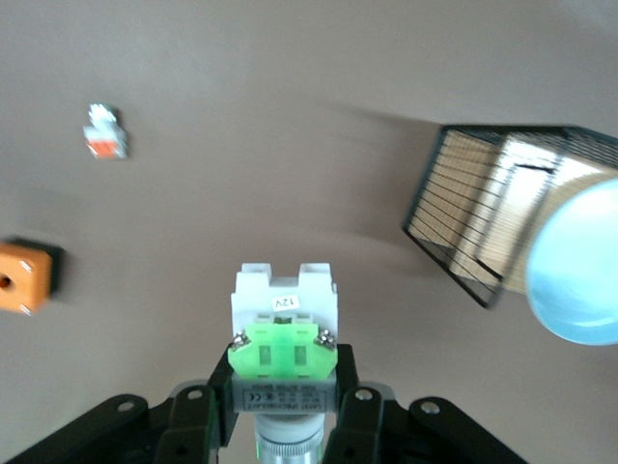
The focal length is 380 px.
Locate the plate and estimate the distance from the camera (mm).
[579, 280], 398 millimetres
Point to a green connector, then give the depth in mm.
[285, 324], 130 millimetres
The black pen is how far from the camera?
I can't spot any black pen.
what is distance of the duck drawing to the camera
I can't answer that: there isn't a duck drawing in the photo.
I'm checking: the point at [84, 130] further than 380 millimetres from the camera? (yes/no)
yes
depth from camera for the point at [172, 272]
about 557 millimetres
